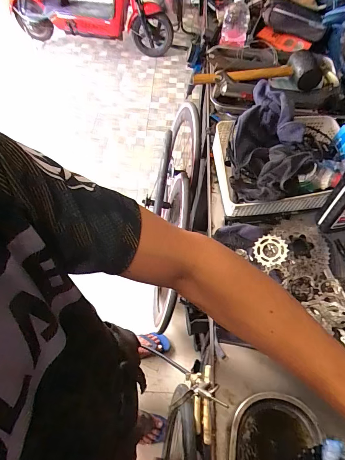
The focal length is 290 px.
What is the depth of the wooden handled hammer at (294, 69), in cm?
79.1
